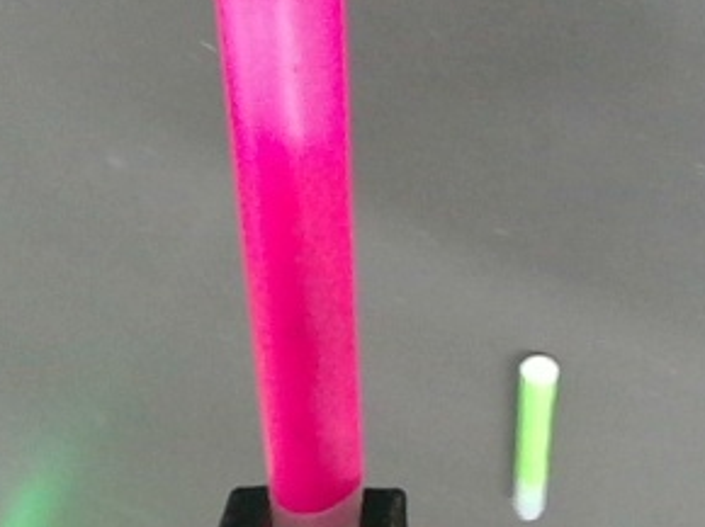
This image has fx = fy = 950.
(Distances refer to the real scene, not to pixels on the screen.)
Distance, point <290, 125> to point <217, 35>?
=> ~24.0 cm
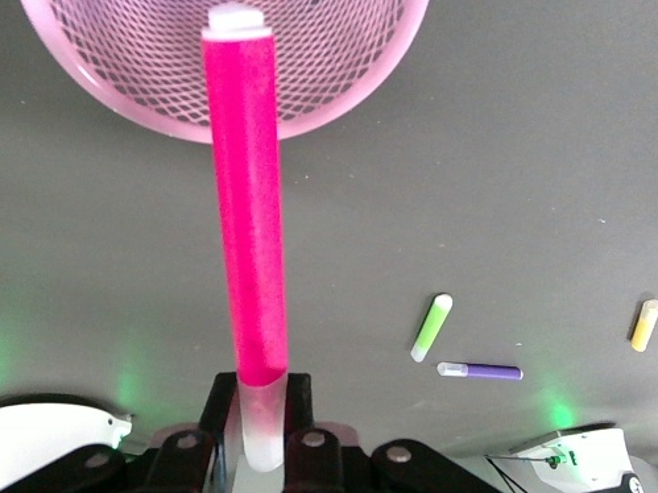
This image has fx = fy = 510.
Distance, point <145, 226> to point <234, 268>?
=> ~22.6 cm
